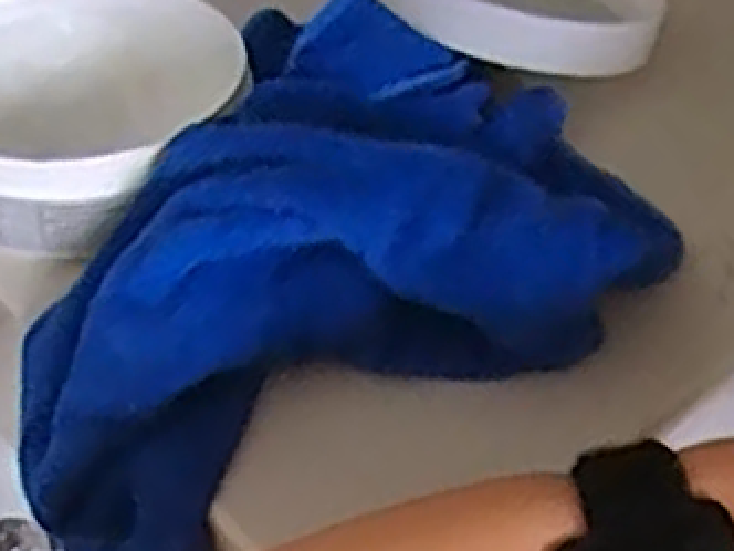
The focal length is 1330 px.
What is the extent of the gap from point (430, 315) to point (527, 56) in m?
0.12

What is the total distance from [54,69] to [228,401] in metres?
0.16

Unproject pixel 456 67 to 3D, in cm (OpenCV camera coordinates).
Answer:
(2.9, -6.7, 42.4)

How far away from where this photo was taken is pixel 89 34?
1.484 ft

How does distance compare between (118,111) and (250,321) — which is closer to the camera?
(250,321)

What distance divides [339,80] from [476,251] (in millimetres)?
86

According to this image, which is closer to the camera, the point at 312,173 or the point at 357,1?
the point at 312,173

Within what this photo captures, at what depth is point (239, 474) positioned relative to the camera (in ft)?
1.15

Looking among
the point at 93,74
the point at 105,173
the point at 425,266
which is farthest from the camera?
the point at 93,74

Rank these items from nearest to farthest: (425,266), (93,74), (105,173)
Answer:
(425,266)
(105,173)
(93,74)

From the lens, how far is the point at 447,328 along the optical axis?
0.35 metres

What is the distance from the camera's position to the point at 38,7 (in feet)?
1.47

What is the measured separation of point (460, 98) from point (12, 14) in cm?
15.2

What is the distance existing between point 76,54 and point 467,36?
0.13 meters

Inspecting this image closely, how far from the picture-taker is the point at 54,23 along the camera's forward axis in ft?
1.48

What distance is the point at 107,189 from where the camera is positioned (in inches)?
15.15

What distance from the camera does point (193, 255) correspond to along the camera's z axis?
0.35m

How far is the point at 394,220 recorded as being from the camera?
347 mm

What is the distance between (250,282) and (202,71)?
125mm

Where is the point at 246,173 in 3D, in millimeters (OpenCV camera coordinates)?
(-32, -27, 358)

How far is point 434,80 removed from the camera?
41.4 cm

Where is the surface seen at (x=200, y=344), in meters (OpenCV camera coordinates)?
(-0.043, 0.018, 0.349)
